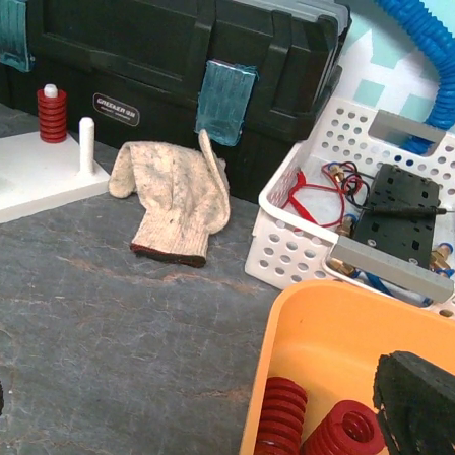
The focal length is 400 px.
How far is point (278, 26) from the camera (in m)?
0.323
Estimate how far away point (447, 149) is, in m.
0.456
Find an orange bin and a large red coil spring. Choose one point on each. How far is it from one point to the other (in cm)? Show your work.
Orange bin: pixel (330, 330), depth ≈ 28.5 cm
Large red coil spring: pixel (52, 109), depth ≈ 40.8 cm
Gap in the image plane ≈ 31.3 cm
Depth gap = 40.8 - 28.5 = 12.3 cm
Straight-line distance = √(gap in the image plane² + depth gap²) = √(31.3² + 12.3²) = 33.6 cm
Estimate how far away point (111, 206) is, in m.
0.387
